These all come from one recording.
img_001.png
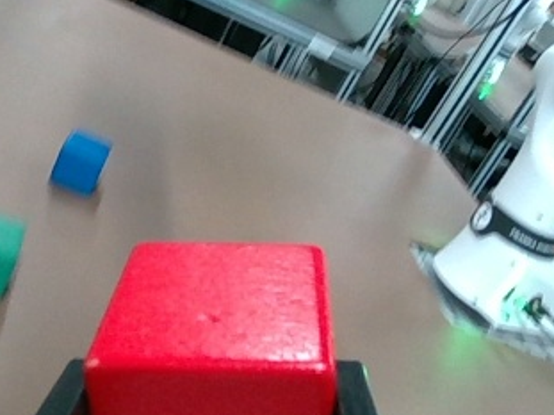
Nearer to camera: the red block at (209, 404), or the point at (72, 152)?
the red block at (209, 404)
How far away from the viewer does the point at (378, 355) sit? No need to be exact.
83 cm
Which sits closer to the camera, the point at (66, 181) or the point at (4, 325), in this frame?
the point at (4, 325)
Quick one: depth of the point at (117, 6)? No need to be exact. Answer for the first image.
148 cm
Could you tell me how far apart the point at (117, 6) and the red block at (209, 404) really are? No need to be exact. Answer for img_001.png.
147 cm
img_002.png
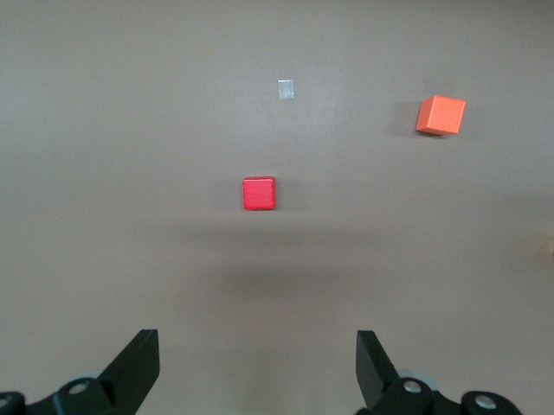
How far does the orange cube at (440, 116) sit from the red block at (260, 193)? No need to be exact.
30 cm
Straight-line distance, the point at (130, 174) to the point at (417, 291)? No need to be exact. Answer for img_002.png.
55 cm
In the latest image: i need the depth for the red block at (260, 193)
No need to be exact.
53 cm
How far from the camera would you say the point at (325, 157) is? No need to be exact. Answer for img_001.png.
130 cm
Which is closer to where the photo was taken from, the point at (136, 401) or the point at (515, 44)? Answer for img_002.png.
the point at (136, 401)
